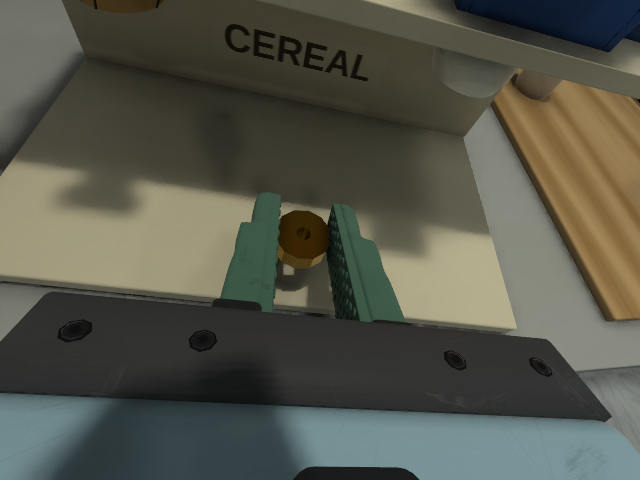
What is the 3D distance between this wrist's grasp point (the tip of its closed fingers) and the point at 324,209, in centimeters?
5.3

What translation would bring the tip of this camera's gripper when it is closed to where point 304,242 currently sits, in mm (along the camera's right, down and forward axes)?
(1, 12, -12)

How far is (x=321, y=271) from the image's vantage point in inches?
7.10

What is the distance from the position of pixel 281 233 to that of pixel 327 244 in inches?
0.83

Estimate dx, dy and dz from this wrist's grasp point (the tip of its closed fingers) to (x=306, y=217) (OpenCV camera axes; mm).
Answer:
(2, 1, -5)

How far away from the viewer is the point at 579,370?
0.198 m

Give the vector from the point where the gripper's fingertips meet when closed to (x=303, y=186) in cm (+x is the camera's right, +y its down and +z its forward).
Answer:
(-0.3, -2.4, 5.6)

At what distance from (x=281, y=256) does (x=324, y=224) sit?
25mm

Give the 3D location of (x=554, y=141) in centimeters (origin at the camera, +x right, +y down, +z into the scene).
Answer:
(22.9, -9.6, 30.9)

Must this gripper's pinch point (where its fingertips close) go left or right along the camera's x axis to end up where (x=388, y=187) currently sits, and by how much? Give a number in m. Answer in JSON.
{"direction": "right", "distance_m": 0.057}

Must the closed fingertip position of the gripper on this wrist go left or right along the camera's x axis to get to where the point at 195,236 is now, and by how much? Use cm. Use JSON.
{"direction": "left", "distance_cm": 6.1}

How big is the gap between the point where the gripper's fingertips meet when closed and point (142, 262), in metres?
0.086

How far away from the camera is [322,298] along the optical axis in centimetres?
17.2

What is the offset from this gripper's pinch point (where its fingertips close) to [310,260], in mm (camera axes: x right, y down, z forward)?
(4, 20, -14)

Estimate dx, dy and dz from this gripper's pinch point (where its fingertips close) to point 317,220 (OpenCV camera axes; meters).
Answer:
(0.007, 0.002, -0.005)

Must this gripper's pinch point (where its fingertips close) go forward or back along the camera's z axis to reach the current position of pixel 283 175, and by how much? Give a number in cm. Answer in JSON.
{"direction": "forward", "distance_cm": 5.8}

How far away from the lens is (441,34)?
0.347ft

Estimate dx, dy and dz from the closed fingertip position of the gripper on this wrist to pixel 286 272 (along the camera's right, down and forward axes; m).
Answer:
(-0.011, 0.029, 0.023)

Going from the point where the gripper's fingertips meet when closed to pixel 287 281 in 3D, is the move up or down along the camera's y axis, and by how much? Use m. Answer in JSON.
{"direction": "down", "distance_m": 0.034}

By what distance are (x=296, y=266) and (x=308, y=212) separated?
0.026m
